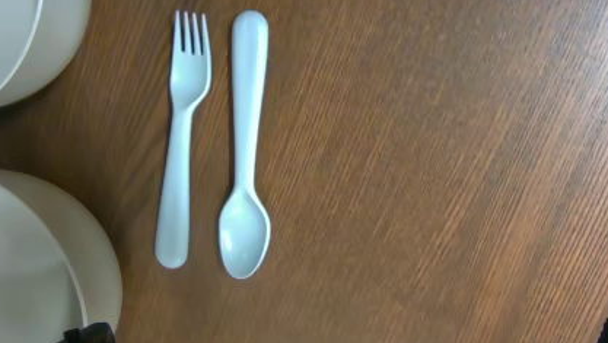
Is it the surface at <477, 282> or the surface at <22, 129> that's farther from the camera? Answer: the surface at <22, 129>
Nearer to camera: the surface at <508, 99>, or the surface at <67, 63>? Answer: the surface at <508, 99>
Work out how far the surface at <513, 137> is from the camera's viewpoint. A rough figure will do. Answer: roughly 26 cm
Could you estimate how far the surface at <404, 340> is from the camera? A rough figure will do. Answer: roughly 30 cm
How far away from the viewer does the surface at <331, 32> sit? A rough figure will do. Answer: roughly 28 cm
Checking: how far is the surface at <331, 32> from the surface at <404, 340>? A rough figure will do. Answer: roughly 20 cm
